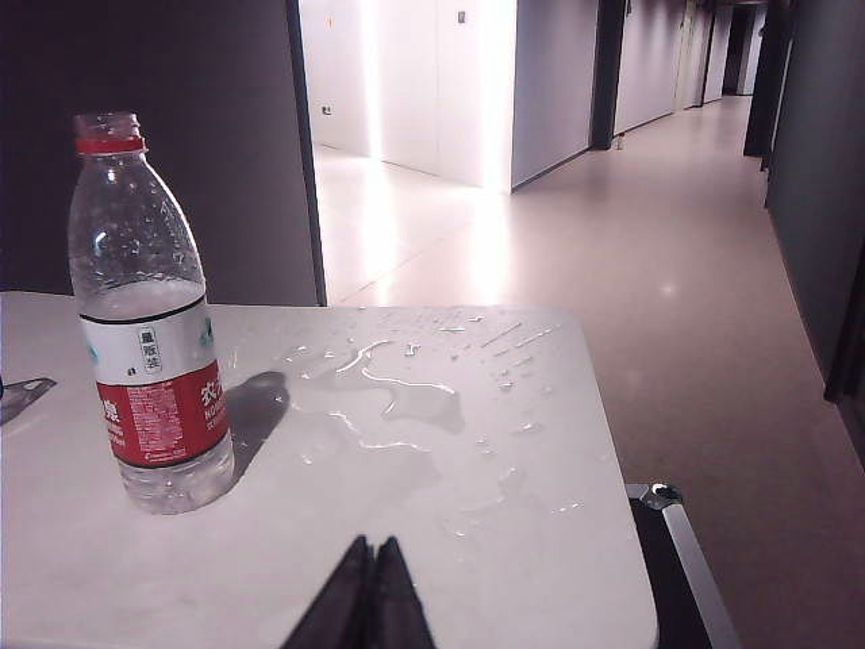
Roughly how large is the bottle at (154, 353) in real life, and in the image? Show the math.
Actual size ≈ 22.9 cm
Opposite edges: (100, 113), (190, 509)
Size in pixels = √((190 − 100)² + (509 − 113)²) = 406 px
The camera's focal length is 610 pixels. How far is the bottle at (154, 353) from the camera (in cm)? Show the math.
Depth = focal length × actual size / size in pixels = 610 × 22.9 / 406 = 34.4 cm
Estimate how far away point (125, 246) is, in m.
0.317
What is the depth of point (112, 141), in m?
0.308
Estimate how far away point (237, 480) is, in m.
0.408
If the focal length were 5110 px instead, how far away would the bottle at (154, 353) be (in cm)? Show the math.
Depth = focal length × actual size / size in pixels = 5110 × 22.9 / 406 = 288.2 cm
